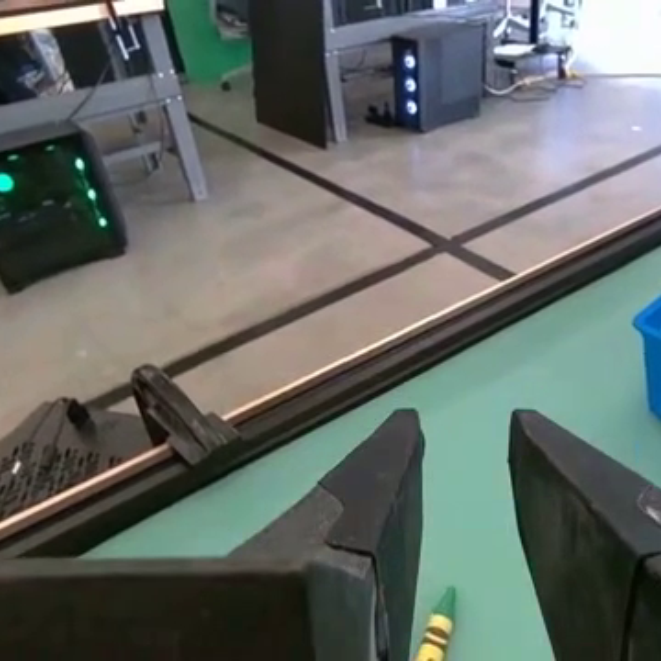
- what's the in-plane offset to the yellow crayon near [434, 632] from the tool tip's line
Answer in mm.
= 1 left and 123 down
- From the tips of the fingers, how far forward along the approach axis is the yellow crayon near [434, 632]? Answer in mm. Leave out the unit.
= 72
